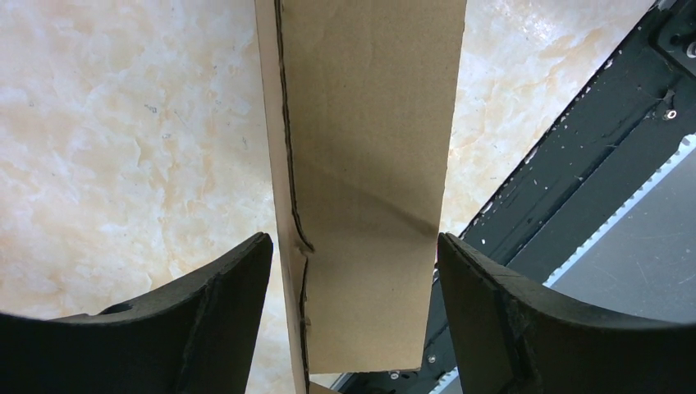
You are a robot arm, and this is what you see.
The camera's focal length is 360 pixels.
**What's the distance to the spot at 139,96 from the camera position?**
roughly 29.6 centimetres

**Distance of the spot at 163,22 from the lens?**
roughly 27.3 centimetres

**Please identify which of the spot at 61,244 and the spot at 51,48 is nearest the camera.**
the spot at 51,48

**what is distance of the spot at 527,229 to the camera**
roughly 36.4 centimetres

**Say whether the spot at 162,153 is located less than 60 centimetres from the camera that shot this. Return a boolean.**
true

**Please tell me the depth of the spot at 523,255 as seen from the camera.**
roughly 37.5 centimetres

